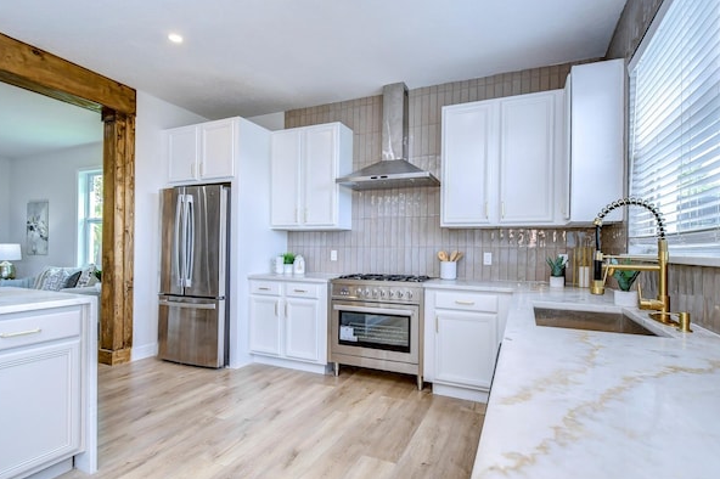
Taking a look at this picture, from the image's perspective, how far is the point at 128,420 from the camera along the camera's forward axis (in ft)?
7.82

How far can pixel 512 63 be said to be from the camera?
2956 millimetres

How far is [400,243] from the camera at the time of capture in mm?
3536

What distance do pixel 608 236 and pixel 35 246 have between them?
8027 mm

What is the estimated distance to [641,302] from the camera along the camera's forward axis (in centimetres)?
142

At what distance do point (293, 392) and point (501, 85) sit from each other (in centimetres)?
305

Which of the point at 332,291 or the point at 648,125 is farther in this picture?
the point at 332,291

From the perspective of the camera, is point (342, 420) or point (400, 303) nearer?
point (342, 420)

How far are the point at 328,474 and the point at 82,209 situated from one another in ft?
19.5

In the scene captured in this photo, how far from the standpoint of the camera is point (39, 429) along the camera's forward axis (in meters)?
1.68

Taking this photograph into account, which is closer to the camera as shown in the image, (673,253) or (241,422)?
(673,253)

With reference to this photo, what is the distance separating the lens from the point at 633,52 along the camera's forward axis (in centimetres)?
205

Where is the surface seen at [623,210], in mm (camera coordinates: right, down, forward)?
(1599, -173, 2191)

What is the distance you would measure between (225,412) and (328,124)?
2.55 meters

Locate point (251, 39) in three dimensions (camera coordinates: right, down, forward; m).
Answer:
(-0.79, -1.46, 2.71)

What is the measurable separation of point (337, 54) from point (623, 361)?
9.16ft

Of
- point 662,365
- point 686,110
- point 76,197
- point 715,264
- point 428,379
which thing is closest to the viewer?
point 662,365

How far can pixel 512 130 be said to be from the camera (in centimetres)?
280

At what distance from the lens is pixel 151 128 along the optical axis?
3.79 metres

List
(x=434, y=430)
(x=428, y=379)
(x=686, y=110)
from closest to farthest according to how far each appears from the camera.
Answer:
1. (x=686, y=110)
2. (x=434, y=430)
3. (x=428, y=379)

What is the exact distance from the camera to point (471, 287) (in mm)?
2676

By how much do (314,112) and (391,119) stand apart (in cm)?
102

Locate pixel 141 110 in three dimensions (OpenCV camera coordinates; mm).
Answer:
(-2147, -1278, 3709)
